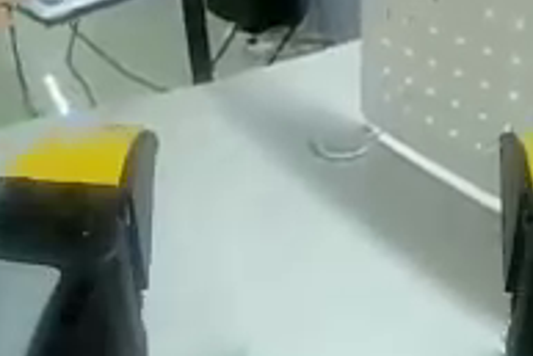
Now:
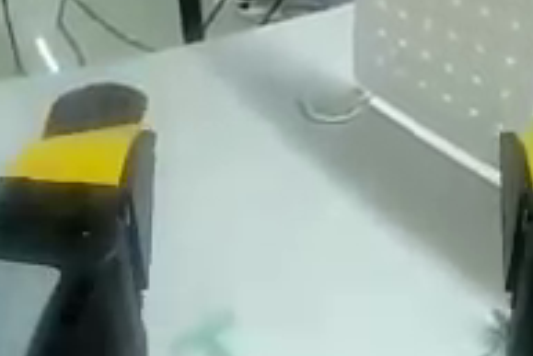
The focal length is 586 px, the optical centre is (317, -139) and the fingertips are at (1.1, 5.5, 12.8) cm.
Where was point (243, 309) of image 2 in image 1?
[256, 342]
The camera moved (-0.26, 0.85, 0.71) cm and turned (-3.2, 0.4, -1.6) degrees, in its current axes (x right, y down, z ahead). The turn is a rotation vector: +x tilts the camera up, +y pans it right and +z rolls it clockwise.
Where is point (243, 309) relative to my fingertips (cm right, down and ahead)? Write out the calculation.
In image 1: (256, 342)
Lens distortion: too large to triangulate
Estimated depth ≈ 25.0 cm
Right of the camera ≈ -4.1 cm
Down from the camera ≈ 24.7 cm
From the fingertips = (right, down, depth) - fingertips = (-4.1, 24.7, 25.0) - (1.1, 5.5, 12.8) = (-5.2, 19.2, 12.2) cm
Between the fingers? no
